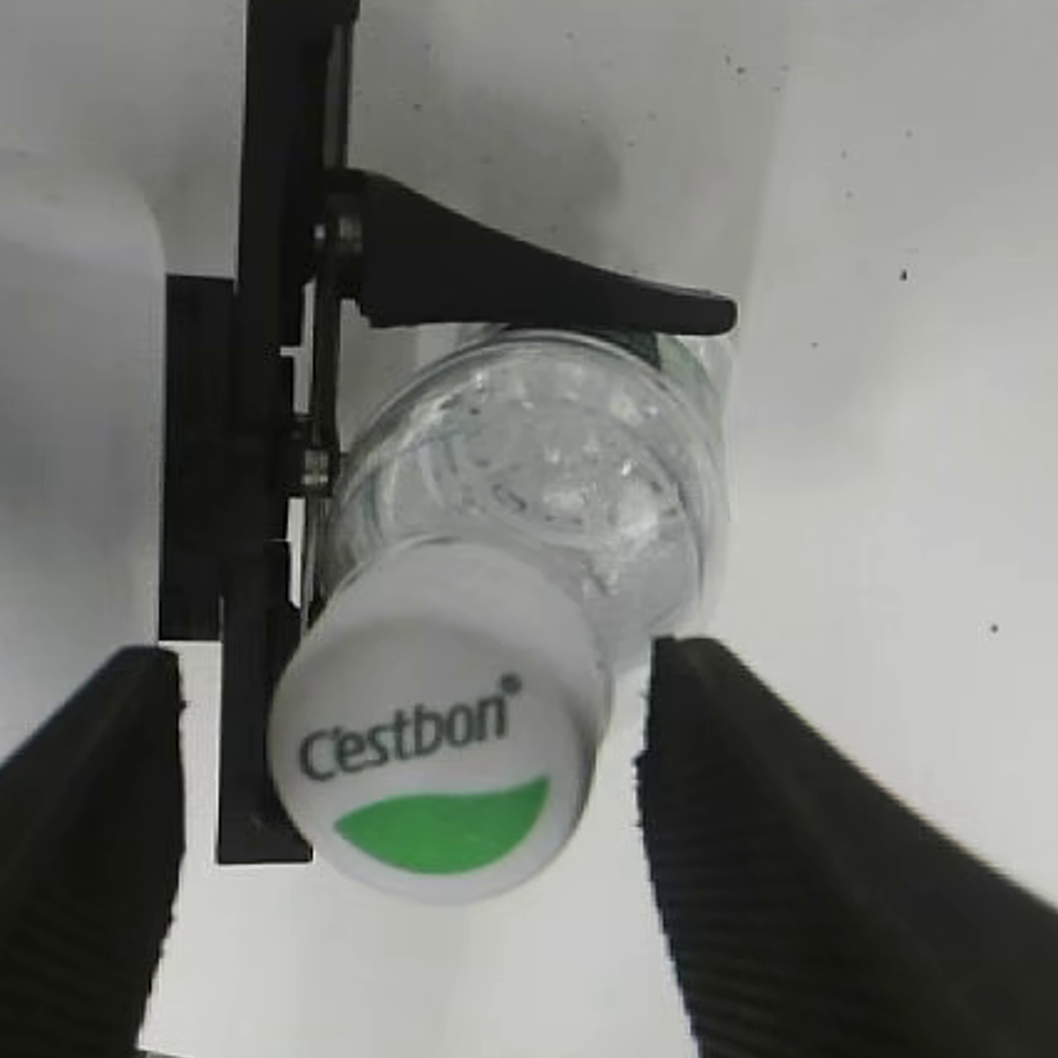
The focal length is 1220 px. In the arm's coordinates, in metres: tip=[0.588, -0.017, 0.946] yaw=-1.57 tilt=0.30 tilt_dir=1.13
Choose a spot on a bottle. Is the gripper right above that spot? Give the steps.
Bottle: at (547, 485)
Spot straight below the gripper: (417, 730)
Error right in the picture: about 0.006 m
Error up in the picture: about 0.011 m
Picture right, in the arm's axes = (cos(yaw), sin(yaw)) = (cos(-1.57), sin(-1.57)) = (0.001, -1.000)
Picture up, in the arm's axes = (-sin(yaw), cos(yaw)) = (1.000, 0.001)
Move = error right * picture right + error up * picture up = 0.006 * (0.001, -1.000) + 0.011 * (1.000, 0.001) = (0.011, -0.006) m
Goal = tip + move = (0.588, -0.017) + (0.011, -0.006) = (0.599, -0.023) m
Length of the move = sqrt(0.011^2 + (-0.006)^2) = 0.013 m
Lined up (within 0.02 m)? 0.013 < 0.02, so yes
